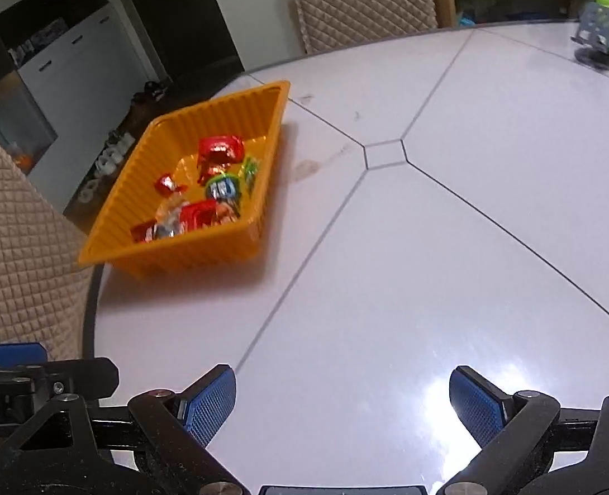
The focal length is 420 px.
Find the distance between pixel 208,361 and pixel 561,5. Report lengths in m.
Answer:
About 1.679m.
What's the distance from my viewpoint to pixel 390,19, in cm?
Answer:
About 116.8cm.
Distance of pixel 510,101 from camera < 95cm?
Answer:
Yes.
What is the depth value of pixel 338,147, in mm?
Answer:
About 499mm.
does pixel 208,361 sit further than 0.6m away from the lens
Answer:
No.
